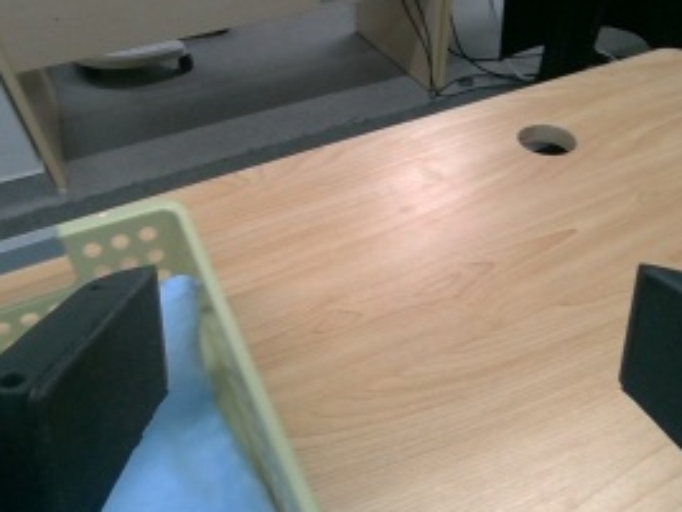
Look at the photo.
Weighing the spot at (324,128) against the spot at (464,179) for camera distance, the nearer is the spot at (464,179).
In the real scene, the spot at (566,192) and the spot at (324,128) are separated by 1.28 metres, point to point.
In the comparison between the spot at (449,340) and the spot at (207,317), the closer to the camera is the spot at (207,317).
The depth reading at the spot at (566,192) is 0.43 metres.
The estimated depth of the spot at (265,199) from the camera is 0.44 metres.
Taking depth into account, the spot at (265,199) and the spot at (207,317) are 0.17 metres apart.
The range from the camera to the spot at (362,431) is 0.29 metres.
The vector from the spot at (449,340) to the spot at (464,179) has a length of 0.16 metres.
